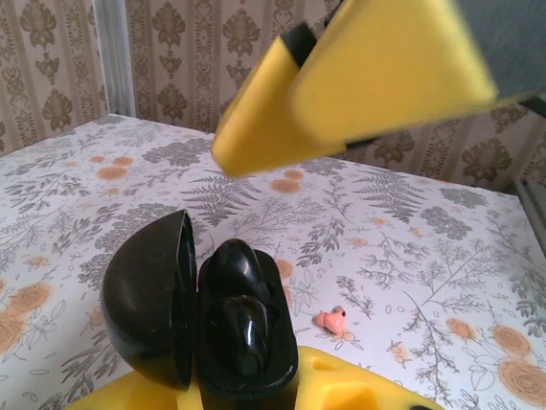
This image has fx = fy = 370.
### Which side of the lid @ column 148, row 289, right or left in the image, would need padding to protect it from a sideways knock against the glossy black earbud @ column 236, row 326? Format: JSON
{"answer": "right"}

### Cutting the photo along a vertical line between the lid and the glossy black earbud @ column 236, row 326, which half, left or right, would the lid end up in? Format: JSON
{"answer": "left"}

